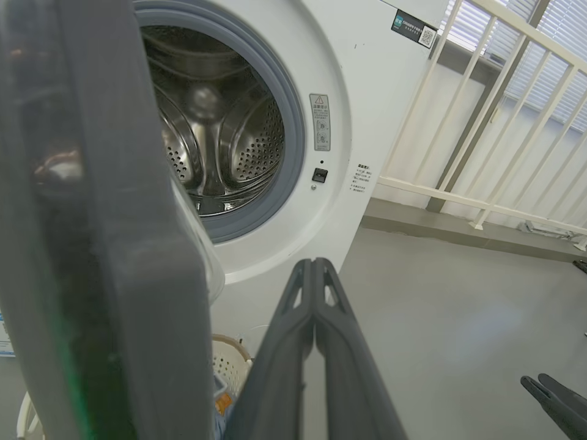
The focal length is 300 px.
**Question:** What's the distance from my viewpoint to the big white front-loading washing machine at pixel (360, 73)? If it isn't there, say "missing".
**Answer:** 37.1 centimetres

**Question:** I need to know: is the surface at (306, 78) over 22 centimetres from the camera?
**Answer:** yes

**Question:** Now find how far the surface at (479, 111) is from the surface at (334, 179).
**Answer:** 120.0 centimetres

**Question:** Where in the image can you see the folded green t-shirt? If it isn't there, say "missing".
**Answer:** missing

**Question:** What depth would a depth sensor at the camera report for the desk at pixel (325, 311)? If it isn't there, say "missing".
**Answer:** missing

**Question:** Can you tell how far the white metal railing at pixel (513, 116) is from the camera? If it isn't there, say "missing".
**Answer:** 123.0 centimetres

